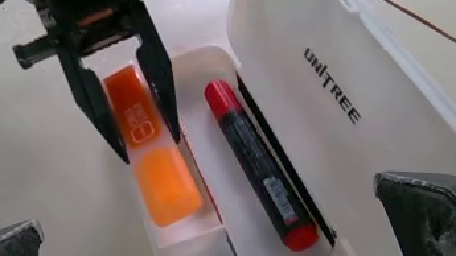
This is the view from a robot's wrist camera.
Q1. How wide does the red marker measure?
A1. 0.7 inches.

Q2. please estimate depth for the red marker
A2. 11.1 inches.

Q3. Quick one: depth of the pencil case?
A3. 9.1 inches.

